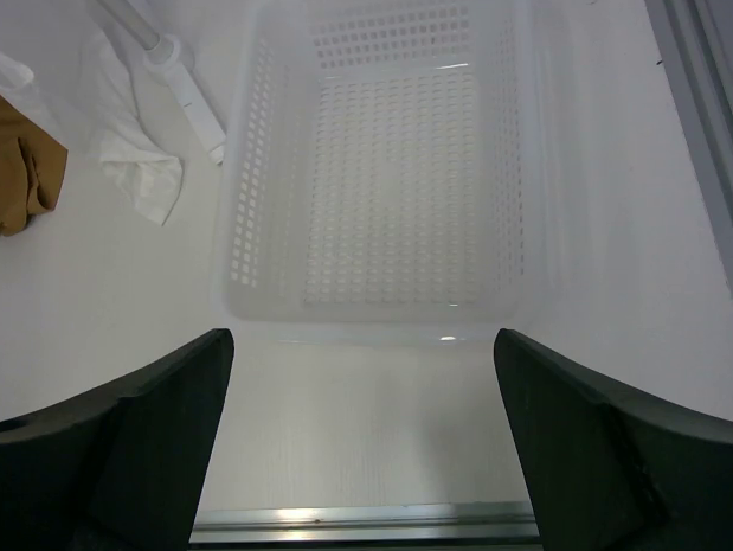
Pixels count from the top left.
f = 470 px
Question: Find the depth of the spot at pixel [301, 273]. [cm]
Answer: Roughly 47.3cm.

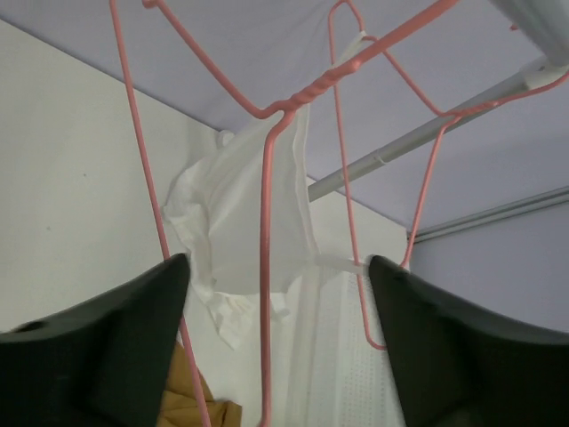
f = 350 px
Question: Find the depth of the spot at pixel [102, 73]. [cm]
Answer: Roughly 56.3cm.

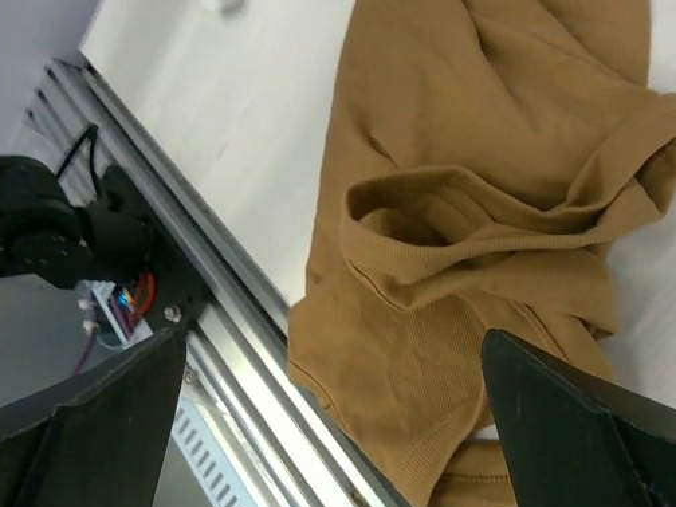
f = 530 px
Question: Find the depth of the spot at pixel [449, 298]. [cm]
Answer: Roughly 29.0cm.

